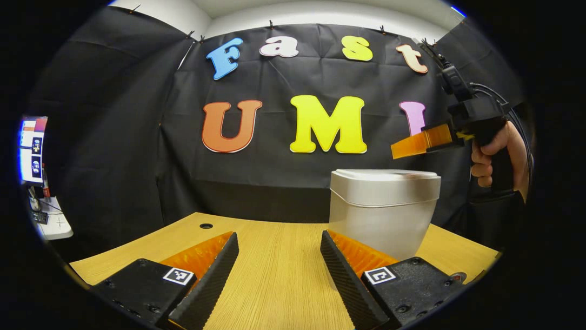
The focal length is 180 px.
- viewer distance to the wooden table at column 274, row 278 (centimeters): 30
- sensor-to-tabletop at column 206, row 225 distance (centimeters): 53
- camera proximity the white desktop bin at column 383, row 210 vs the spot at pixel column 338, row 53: white desktop bin at column 383, row 210
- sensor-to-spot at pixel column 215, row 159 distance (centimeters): 71
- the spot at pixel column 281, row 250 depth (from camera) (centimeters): 43
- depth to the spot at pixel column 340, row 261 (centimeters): 10
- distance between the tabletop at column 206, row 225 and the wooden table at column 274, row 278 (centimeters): 36
